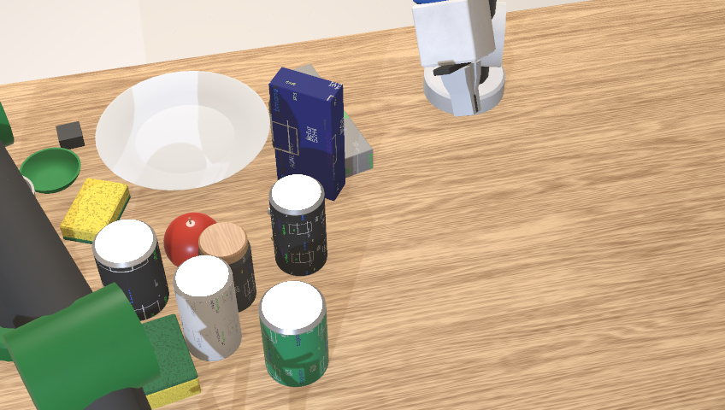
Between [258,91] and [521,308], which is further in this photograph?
[258,91]

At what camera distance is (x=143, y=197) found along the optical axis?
141.2cm

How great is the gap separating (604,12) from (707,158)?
34.1 centimetres

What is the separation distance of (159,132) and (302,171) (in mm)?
238

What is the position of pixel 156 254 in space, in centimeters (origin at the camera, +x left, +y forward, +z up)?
(23.8, 122.3, -5.7)

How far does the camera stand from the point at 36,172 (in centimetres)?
143.6

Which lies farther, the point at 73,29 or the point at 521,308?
the point at 73,29

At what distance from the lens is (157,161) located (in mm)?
1452

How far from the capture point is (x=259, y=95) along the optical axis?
1549 millimetres

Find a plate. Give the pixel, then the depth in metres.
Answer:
[182,130], 1.494 metres

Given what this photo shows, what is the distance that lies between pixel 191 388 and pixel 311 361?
140 mm

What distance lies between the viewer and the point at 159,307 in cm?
127.1

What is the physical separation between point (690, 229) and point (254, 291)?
1.859ft

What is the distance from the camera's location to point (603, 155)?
1460 millimetres

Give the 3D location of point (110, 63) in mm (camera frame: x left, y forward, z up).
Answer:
(635, 2666, 357)

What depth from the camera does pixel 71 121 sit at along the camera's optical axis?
1.513m

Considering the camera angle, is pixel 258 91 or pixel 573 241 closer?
pixel 573 241

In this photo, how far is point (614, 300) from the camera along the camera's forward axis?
1.291 metres
